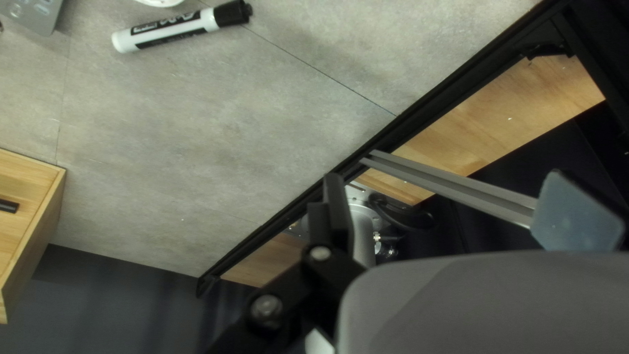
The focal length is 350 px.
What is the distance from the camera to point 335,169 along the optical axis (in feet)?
1.463

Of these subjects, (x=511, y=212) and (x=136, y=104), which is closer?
(x=511, y=212)

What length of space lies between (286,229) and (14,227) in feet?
1.145

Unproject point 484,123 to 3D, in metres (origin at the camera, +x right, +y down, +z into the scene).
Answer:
(0.186, -0.061, 0.382)

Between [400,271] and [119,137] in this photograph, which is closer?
[400,271]

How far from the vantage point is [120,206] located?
0.557 metres

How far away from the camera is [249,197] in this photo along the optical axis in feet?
1.689

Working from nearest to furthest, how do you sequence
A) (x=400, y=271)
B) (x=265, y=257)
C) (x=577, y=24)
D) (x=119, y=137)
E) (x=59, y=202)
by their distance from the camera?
1. (x=400, y=271)
2. (x=577, y=24)
3. (x=119, y=137)
4. (x=59, y=202)
5. (x=265, y=257)

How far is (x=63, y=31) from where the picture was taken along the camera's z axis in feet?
1.003

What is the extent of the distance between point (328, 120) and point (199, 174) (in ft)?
0.660

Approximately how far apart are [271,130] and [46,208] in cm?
30.8

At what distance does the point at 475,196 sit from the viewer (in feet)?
0.973

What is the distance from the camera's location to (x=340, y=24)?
0.935 feet

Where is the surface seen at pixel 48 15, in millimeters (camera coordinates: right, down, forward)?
(-198, -123, 264)

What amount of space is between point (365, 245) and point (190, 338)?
502 millimetres

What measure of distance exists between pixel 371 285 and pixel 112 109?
393mm

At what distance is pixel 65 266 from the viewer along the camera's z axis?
27.83 inches

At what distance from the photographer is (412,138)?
0.410 m

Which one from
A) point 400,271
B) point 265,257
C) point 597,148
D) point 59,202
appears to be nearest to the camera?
point 400,271

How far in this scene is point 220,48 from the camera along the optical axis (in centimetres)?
31.1

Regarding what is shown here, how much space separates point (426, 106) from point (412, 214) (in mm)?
230

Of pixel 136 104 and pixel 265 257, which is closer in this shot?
pixel 136 104

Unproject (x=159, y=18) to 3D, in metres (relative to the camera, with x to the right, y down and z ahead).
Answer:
(-0.126, -0.133, 0.292)
